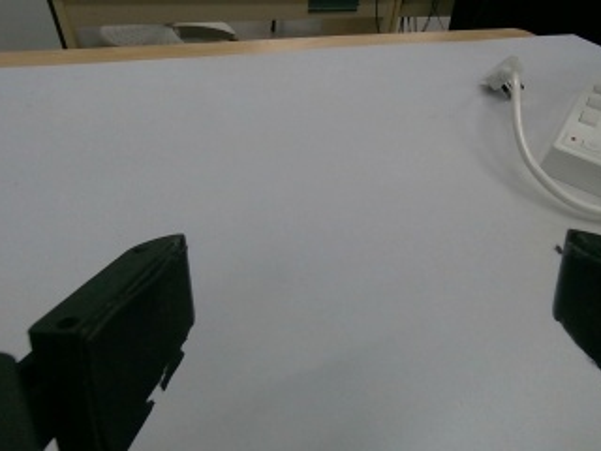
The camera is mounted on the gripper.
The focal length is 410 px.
The scene depth at point (468, 100) is 39.8 centimetres.
Between point (446, 61) and point (431, 228), the object deeper in the scene is point (446, 61).
From the viewpoint of this photo, point (585, 429) is 16.2 centimetres away.
In the real scene, point (222, 130) and point (585, 429) are separated by 28.7 centimetres, point to point.
Measured from the camera, point (273, 275) is 21.6 centimetres away.
The Euclidean distance from point (479, 331) to point (273, 275) measures 10.8 centimetres.
